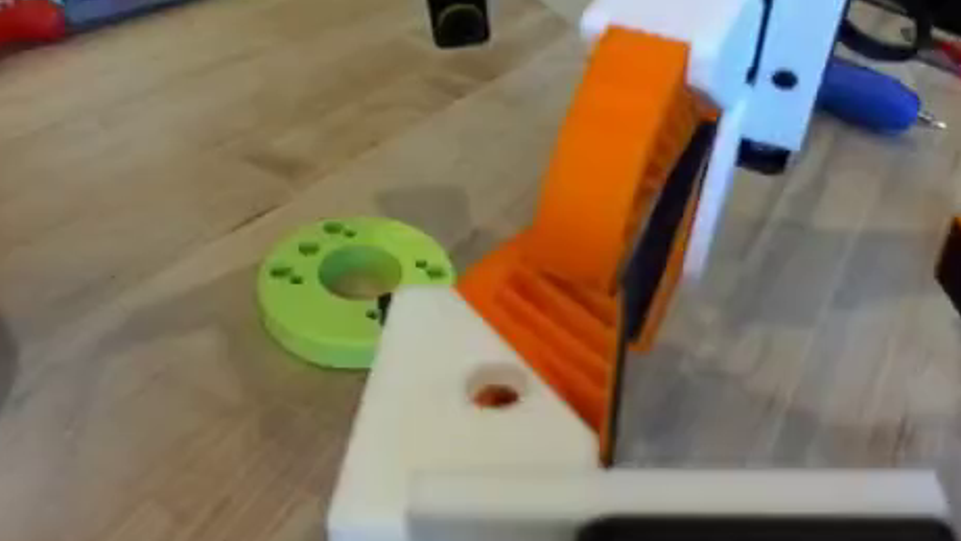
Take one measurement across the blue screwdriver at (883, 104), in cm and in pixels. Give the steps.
Physical size: about 4.4 cm
Opposite edges: (874, 130), (893, 77)
Size in pixels = sqrt((893 - 874)^2 + (130 - 77)^2) = 56 px
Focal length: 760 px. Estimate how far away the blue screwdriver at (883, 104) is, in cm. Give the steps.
Depth = focal length * physical size / size in pixels = 760 * 4.4 / 56 = 59.7 cm
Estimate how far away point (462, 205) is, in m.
0.44
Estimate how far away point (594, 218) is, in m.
0.14
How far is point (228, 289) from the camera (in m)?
0.36
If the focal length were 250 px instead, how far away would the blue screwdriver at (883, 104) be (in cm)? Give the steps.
Depth = focal length * physical size / size in pixels = 250 * 4.4 / 56 = 19.6 cm
